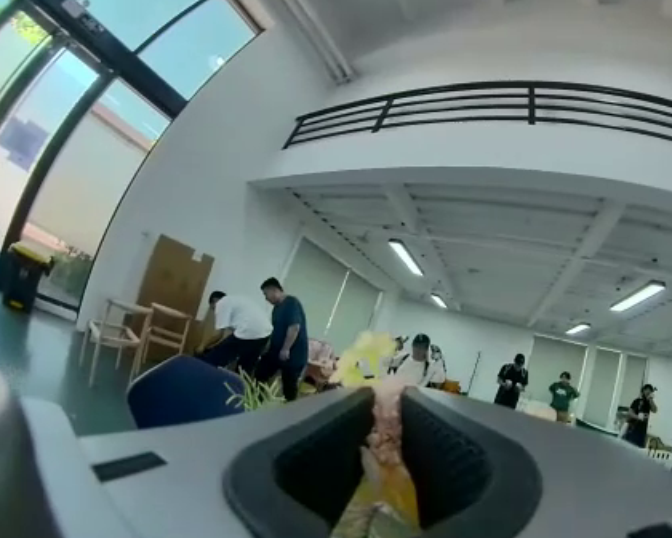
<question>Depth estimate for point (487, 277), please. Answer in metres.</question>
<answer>3.63</answer>
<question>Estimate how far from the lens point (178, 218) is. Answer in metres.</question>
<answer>2.73</answer>
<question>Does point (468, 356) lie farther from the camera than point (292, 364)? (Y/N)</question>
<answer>Y</answer>
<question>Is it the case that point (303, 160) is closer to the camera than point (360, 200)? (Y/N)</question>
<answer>Y</answer>
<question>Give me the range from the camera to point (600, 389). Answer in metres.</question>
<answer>2.74</answer>
